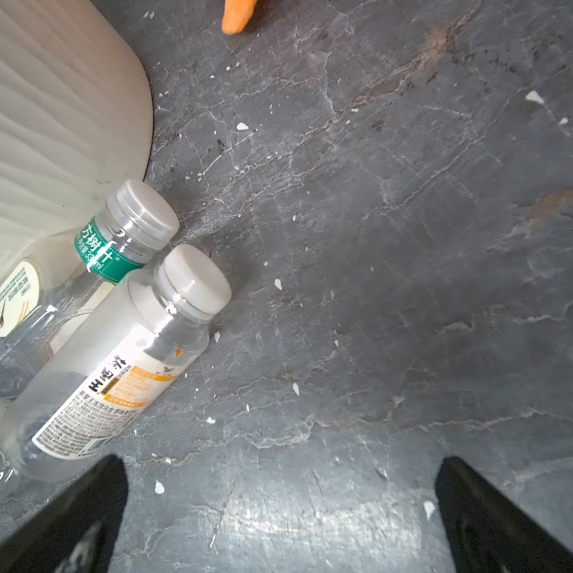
Query: Which side of the fingers is the white-label bottle seen at (108, 378) on, and how far over?
a. left 9 cm b. right 9 cm
Result: a. left 9 cm
Query: How far left or right should I steer the arm to line up with the green-collared bottle seen at (44, 306)?
a. left 13 cm b. right 13 cm
Result: a. left 13 cm
